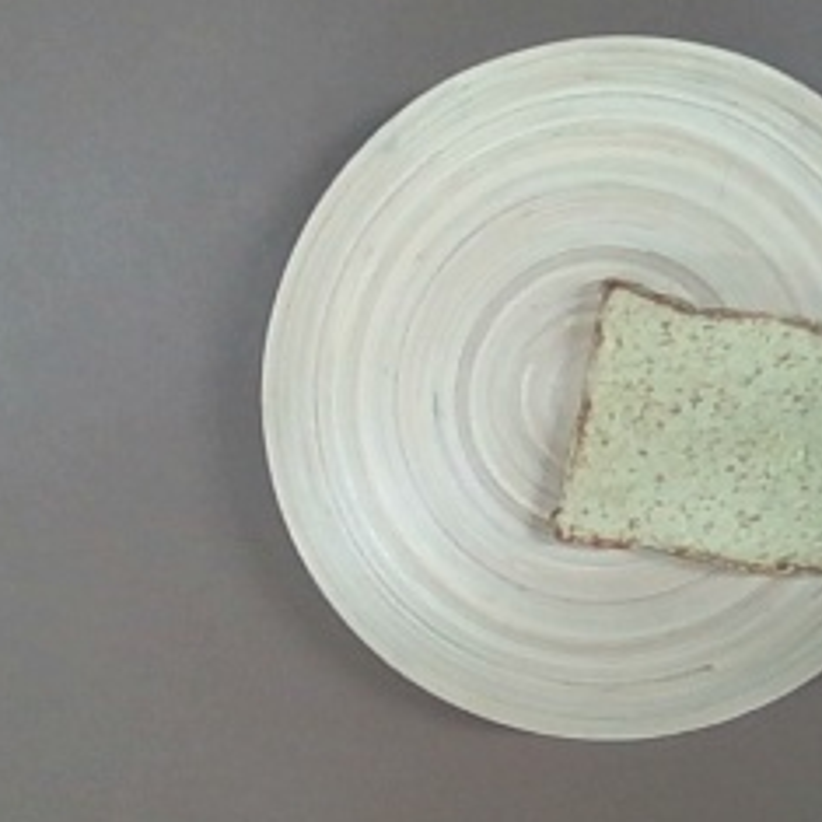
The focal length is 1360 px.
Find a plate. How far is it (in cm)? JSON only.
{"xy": [673, 166], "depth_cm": 58.4}
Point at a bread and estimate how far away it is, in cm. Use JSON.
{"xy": [743, 438], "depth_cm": 58.5}
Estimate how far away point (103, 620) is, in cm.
64.3
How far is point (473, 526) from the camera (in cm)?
61.6
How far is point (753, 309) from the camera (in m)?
0.597
